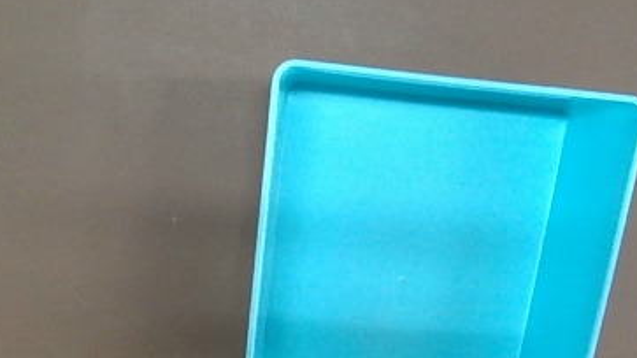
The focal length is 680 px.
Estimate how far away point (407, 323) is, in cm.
57.2
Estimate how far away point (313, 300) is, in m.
0.57
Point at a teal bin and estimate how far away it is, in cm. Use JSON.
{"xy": [446, 213], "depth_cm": 54.6}
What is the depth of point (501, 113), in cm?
52.4
